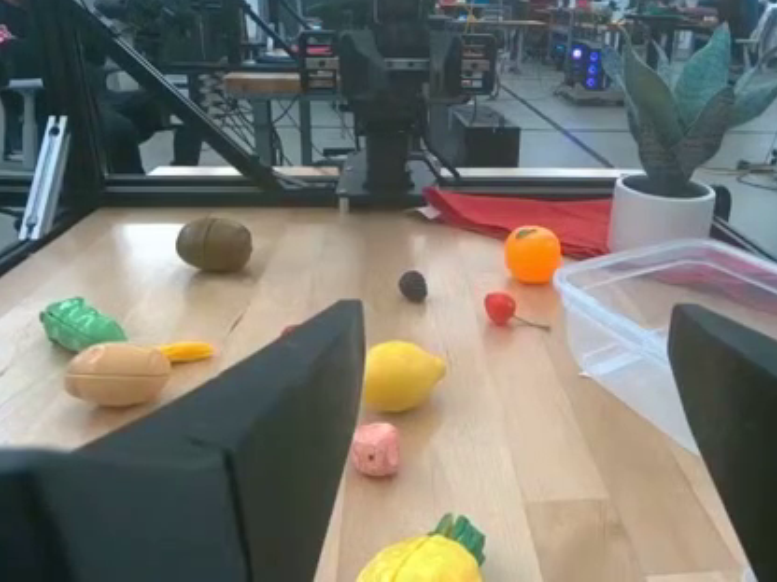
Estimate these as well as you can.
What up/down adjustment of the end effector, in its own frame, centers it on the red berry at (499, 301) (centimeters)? It's 16 cm down.
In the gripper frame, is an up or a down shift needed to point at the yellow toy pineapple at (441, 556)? The gripper should go down.
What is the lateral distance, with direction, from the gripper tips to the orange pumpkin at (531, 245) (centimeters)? Maybe 5 cm to the right.
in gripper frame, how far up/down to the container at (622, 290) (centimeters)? The gripper should go 14 cm down.
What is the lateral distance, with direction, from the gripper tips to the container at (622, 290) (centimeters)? Maybe 11 cm to the right.
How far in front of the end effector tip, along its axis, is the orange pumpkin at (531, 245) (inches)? Approximately 17 in.
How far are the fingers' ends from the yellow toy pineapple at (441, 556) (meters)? It's 0.17 m.
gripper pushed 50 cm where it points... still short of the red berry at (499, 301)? No
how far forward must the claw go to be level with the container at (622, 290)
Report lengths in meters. The container at (622, 290) is 0.32 m ahead.
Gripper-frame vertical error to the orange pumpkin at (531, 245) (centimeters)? Move the gripper 14 cm down.
